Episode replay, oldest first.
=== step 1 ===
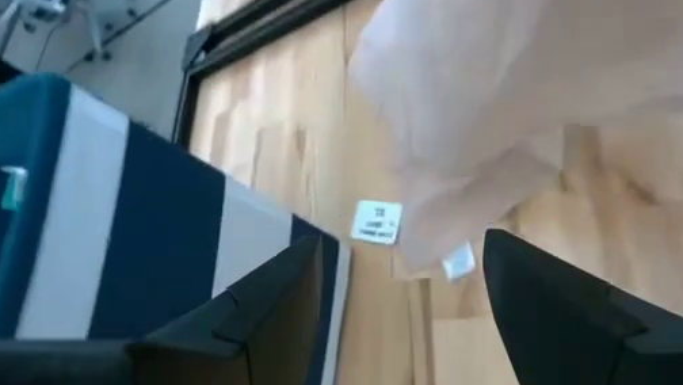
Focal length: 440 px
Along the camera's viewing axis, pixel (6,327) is 15.6 centimetres out.
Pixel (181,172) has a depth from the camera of 23.1 centimetres.
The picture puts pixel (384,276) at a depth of 36.1 centimetres.
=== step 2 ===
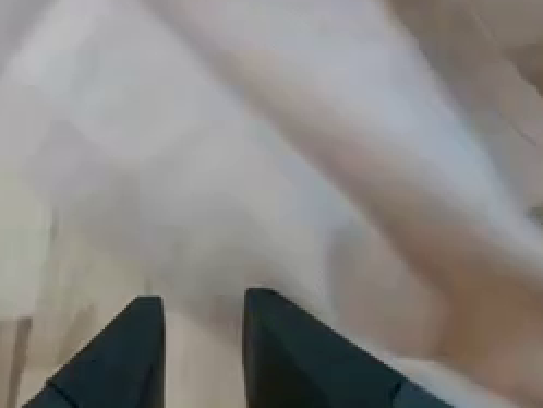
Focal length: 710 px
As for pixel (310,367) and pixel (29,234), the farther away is pixel (29,234).
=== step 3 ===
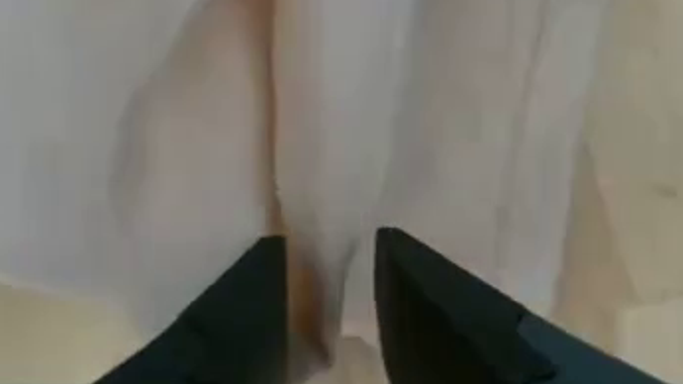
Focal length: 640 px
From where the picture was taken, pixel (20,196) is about 16.8 centimetres away.
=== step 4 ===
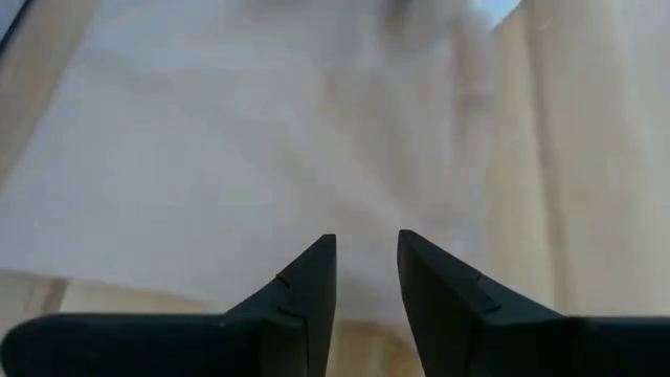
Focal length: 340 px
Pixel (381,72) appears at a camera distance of 17.9 centimetres.
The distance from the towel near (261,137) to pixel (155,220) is 6.6 centimetres.
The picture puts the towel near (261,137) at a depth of 17.4 centimetres.
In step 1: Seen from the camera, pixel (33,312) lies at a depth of 16.4 centimetres.
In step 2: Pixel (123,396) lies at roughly 6.9 centimetres from the camera.
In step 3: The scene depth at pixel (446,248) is 16.6 centimetres.
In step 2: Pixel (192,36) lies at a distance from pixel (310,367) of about 6.3 centimetres.
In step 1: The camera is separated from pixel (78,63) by 396.5 centimetres.
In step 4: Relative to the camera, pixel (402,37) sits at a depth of 18.5 centimetres.
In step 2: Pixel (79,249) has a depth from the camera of 37.4 centimetres.
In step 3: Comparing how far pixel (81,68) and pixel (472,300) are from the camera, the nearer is pixel (472,300).
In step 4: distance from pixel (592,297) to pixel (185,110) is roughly 21.0 centimetres
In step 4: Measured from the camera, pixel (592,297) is 13.4 centimetres away.
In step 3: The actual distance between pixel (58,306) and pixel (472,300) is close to 13.5 centimetres.
